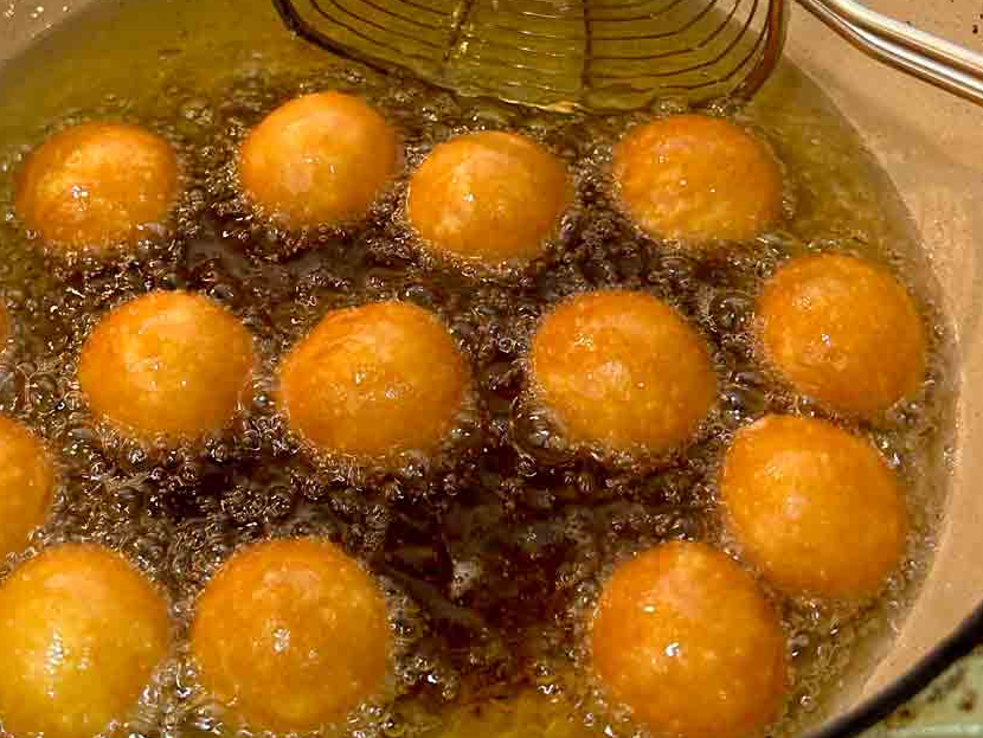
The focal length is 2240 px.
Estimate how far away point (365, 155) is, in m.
0.514
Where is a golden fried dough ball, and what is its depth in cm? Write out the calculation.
Pixel: (688, 646)
Endpoints: (618, 566), (763, 727)
Size in pixels = √((763 − 618)² + (727 − 566)²) = 217 px
True size ≈ 4.2 cm
Depth = focal length × true size / size in pixels = 2240 × 4.2 / 217 = 43.4 cm
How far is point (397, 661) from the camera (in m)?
0.445
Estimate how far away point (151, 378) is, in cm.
47.5
